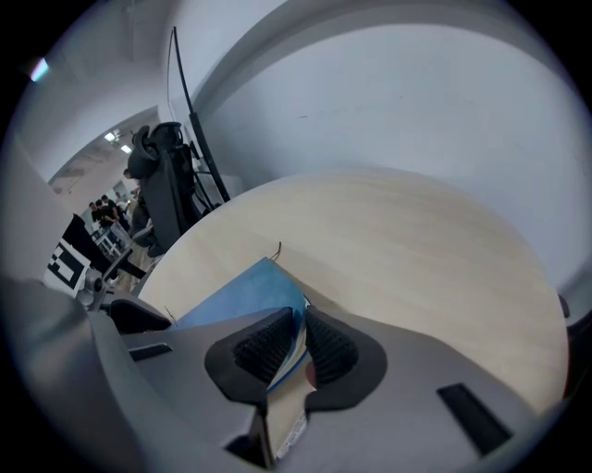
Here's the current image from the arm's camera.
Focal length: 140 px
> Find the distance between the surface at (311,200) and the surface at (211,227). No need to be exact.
about 30 cm
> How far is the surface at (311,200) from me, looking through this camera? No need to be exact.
about 37 cm
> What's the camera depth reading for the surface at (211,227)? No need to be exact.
about 37 cm
